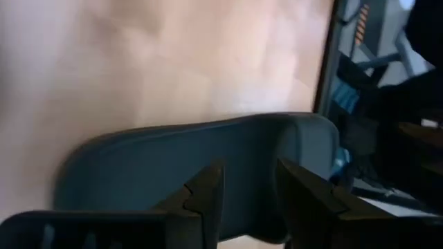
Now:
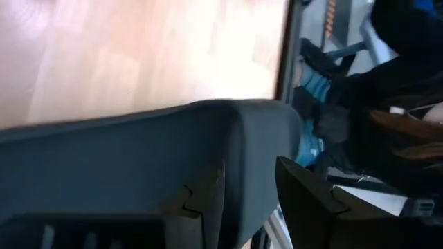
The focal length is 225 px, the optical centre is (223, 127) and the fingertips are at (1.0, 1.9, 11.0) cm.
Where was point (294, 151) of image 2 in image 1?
[332, 162]
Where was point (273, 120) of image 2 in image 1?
[316, 132]
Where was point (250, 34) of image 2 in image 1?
[294, 56]
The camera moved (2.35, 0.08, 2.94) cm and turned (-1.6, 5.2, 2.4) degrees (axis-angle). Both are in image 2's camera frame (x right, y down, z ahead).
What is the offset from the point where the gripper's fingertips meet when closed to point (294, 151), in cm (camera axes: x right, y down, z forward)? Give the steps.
Same point in image 1: (332, 162)
Lens distortion: small
Corrected for the turn = (332, 162) rotated by (1.6, -5.2, -2.4) degrees = (309, 150)
Parallax in x = 309 − 294 = 15 px
Pixels from centre = 309 − 223 = 86 px
Depth = (focal length × move right − pixels from centre × move ahead) ÷ parallax = (225 × 2.35 − 86 × 2.94) ÷ 15 = (528.75 − 252.84) ÷ 15 = 275.91 ÷ 15 = 18.4 cm
Right of the camera = (x − centre x) × depth ÷ focal length = (294 − 223) × 18.4 ÷ 225 = 5.8 cm
Down from the camera = (y − centre y) × depth ÷ focal length = (151 − 127) × 18.4 ÷ 225 = 2.0 cm
From the fingertips = (right, down, depth) − fingertips = (5.8, 2.0, 18.4) − (1.0, 1.9, 11.0) = (4.8, 0.1, 7.4) cm
Is that point where the fingertips would close? no
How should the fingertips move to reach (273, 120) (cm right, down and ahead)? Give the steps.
Same point in image 1: (316, 132)
Lens distortion: small
Corrected for the turn = (316, 132) rotated by (1.6, -5.2, -2.4) degrees = (293, 122)
Parallax in x = 293 − 273 = 20 px
Pixels from centre = 293 − 223 = 70 px
Depth = (focal length × move right − pixels from centre × move ahead) ÷ parallax = (225 × 2.35 − 70 × 2.94) ÷ 20 = (528.75 − 205.8) ÷ 20 = 322.95 ÷ 20 = 16.1 cm
Right of the camera = (x − centre x) × depth ÷ focal length = (273 − 223) × 16.1 ÷ 225 = 3.6 cm
Down from the camera = (y − centre y) × depth ÷ focal length = (120 − 127) × 16.1 ÷ 225 = -0.5 cm
From the fingertips = (right, down, depth) − fingertips = (3.6, -0.5, 16.1) − (1.0, 1.9, 11.0) = (2.6, -2.4, 5.1) cm
Is that point where the fingertips would close? no
